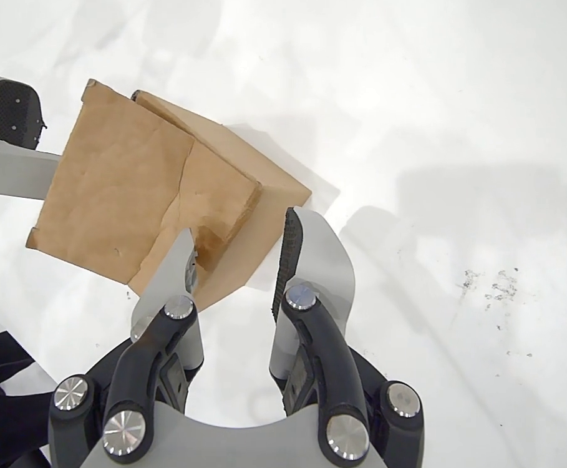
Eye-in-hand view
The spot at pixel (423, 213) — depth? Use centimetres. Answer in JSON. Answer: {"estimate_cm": 16.5}
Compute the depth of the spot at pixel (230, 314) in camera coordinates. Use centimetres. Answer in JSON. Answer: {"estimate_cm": 21.5}
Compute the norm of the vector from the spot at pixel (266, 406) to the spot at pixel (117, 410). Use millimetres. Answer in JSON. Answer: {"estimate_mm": 176}
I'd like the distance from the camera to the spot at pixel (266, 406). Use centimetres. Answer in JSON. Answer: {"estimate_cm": 20.9}
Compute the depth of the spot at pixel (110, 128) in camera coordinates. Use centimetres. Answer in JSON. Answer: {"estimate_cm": 11.8}
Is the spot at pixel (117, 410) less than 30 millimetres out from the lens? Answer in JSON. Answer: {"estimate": false}
